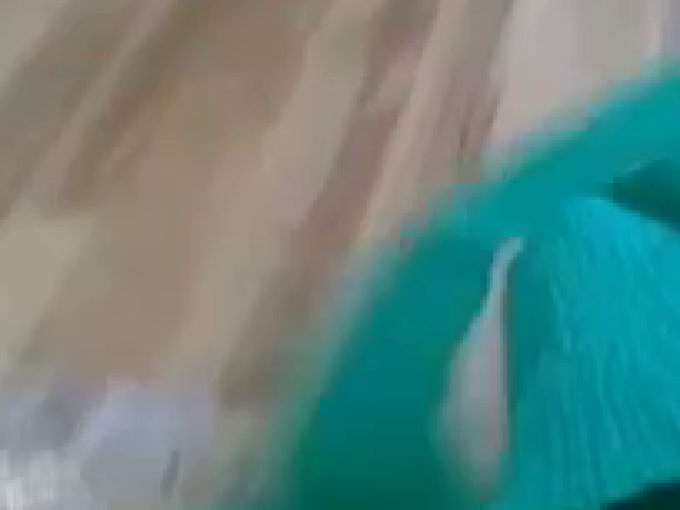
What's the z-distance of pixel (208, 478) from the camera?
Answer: 0.288 m.
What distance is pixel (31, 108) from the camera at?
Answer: 0.448 m.
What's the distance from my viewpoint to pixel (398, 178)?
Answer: 0.359 m.
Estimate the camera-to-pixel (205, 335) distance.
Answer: 0.328 m.
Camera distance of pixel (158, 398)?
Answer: 0.315 m.
